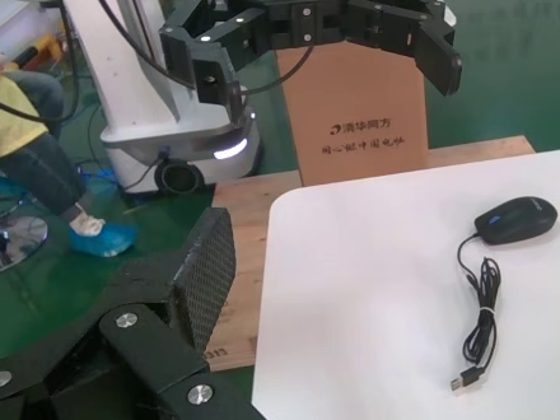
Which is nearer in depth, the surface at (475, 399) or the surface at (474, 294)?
surface at (475, 399)

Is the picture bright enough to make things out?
Yes, the scene is well lit, though the image is a little soft.

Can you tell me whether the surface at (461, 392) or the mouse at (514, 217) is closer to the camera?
surface at (461, 392)

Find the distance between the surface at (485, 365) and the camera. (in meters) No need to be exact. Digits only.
0.56

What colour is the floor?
Green

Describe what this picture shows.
Black gripper parts reach in beside a white tabletop holding a wired computer mouse, with a cardboard box, a white machine and a seated person's legs in the background.

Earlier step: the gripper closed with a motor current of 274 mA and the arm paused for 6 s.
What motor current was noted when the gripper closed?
The motor current noted was 274 mA.

